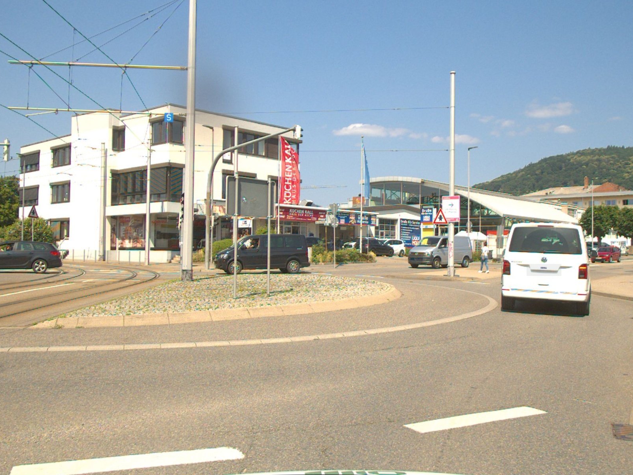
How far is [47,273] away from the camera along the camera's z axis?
30692 mm

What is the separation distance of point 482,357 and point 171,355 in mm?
4135

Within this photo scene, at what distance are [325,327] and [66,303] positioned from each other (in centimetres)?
781

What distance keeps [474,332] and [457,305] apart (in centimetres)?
383

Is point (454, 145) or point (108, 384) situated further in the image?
point (454, 145)

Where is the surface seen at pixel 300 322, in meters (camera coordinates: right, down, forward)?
(-0.28, 1.44, 11.47)

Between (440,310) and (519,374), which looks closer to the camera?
(519,374)

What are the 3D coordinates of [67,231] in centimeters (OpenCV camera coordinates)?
(-2394, -52, 6175)

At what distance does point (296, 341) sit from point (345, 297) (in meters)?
4.95

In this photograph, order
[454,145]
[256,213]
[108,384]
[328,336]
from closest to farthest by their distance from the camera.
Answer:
[108,384] < [328,336] < [256,213] < [454,145]

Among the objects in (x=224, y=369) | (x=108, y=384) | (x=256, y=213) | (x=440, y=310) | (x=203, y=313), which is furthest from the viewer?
(x=256, y=213)

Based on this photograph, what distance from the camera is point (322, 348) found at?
29.7 feet

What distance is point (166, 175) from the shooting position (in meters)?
48.4

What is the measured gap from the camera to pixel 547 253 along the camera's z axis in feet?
44.4

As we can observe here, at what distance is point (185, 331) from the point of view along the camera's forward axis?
412 inches

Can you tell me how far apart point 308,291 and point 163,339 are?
6.96 metres

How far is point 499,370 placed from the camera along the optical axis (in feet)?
25.1

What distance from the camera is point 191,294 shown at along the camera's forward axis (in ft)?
52.9

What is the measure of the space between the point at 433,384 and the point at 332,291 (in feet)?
31.3

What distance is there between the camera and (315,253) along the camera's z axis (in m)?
40.1

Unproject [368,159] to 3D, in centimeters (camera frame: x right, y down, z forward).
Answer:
(350, -503, 4330)

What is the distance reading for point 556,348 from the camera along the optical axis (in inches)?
367
